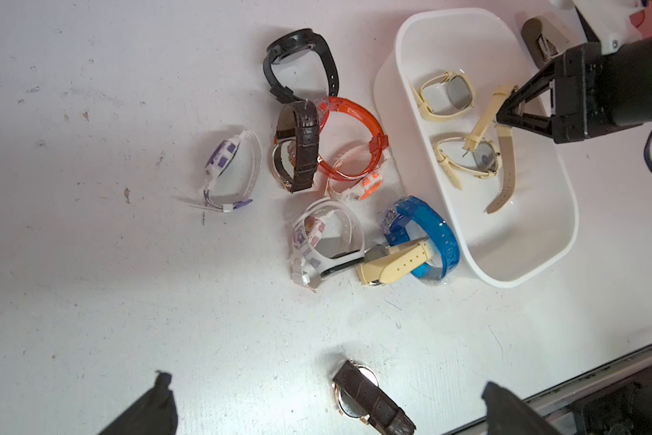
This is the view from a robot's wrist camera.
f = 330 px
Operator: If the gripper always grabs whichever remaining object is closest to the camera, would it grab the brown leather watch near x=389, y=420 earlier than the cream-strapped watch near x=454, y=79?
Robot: Yes.
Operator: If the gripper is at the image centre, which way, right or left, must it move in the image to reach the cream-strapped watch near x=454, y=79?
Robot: Right.
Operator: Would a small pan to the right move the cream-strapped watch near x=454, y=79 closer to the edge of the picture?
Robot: No.
